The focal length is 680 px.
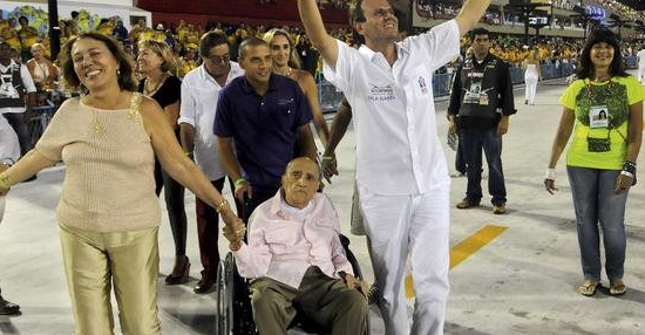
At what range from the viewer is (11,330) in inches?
156

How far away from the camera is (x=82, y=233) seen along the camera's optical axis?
109 inches

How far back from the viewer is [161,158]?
2.93 metres

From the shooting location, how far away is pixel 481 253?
215 inches

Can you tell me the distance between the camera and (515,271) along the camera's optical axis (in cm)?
504

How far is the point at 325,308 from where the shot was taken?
3.02 m

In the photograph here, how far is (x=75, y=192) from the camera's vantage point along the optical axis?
2782mm

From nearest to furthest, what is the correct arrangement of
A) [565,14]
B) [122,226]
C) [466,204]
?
[122,226]
[466,204]
[565,14]

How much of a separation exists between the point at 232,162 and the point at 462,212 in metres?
3.51

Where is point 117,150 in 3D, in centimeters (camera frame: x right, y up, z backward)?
(-83, 7, -275)

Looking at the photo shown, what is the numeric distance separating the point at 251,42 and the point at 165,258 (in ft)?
7.29

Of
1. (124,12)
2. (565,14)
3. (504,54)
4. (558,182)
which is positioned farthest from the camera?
(565,14)

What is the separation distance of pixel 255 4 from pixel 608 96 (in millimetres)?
25875

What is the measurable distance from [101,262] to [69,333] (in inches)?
55.6

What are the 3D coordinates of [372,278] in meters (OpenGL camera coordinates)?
(0.36, -0.80, -4.96)

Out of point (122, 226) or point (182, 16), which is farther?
point (182, 16)

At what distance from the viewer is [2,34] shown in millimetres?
14510

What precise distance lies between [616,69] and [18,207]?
576cm

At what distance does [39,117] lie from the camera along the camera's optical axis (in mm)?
10054

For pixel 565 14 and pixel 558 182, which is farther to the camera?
pixel 565 14

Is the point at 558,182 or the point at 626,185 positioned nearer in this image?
the point at 626,185

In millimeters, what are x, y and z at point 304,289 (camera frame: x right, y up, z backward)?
(-84, -563, -3126)

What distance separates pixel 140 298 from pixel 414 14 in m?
39.7
